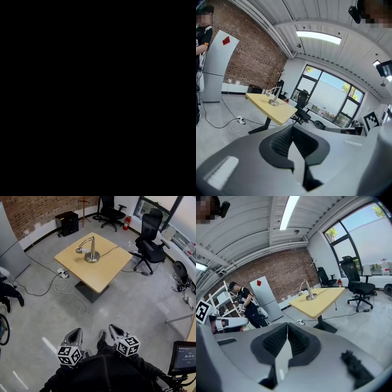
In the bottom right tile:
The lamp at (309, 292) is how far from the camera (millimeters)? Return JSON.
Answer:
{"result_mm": 713}
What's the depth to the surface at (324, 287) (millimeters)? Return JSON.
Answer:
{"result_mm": 2997}
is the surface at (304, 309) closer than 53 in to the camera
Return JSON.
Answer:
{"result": true}
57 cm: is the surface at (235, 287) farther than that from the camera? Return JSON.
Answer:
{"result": true}
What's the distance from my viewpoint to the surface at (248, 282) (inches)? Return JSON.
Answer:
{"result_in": 74.3}
